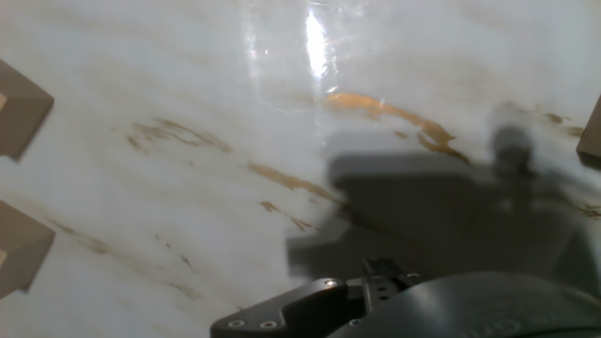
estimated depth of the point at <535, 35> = 28.4 cm.
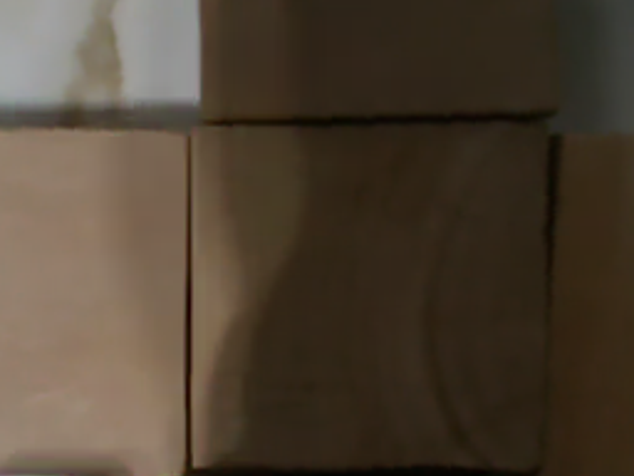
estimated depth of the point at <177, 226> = 18.9 cm.
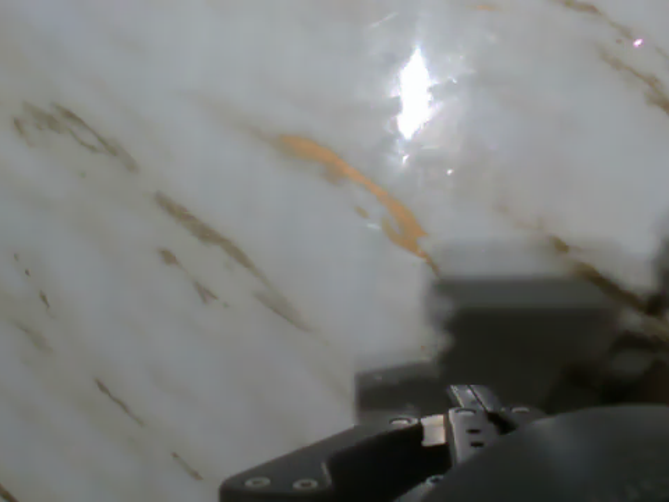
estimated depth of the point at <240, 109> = 33.5 cm.
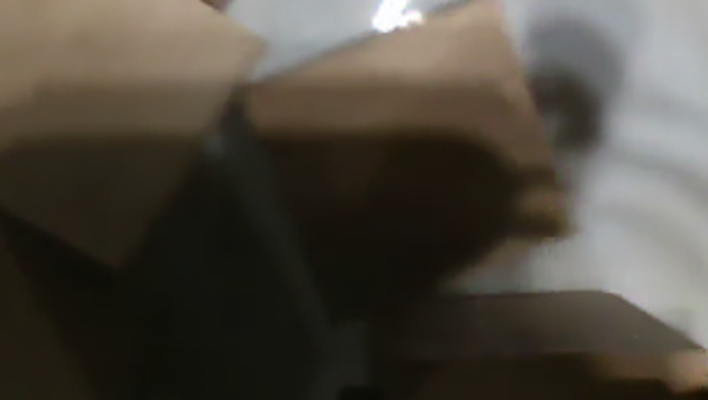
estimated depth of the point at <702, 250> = 25.0 cm.
